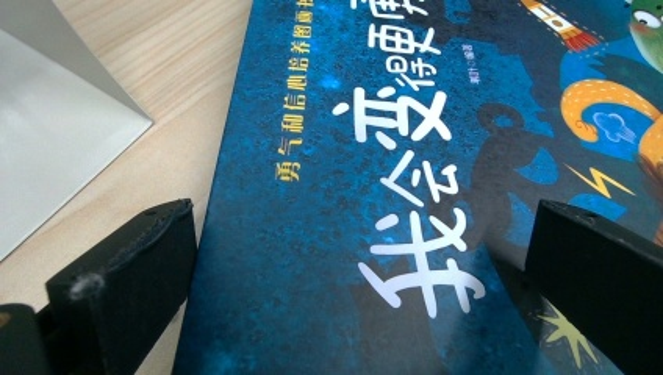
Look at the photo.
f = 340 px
camera-to-pixel x=655, y=125 distance - 12.3 cm
camera-to-blue cover @ x=376, y=203 distance - 9.6 cm
camera-to-pixel x=275, y=324 distance - 7.9 cm
camera-to-pixel x=599, y=119 distance - 12.2 cm
camera-to-pixel x=468, y=91 distance - 12.5 cm
camera-to-pixel x=161, y=277 distance - 7.0 cm
closer one (pixel x=335, y=310, pixel x=538, y=38) - Pixel x=335, y=310
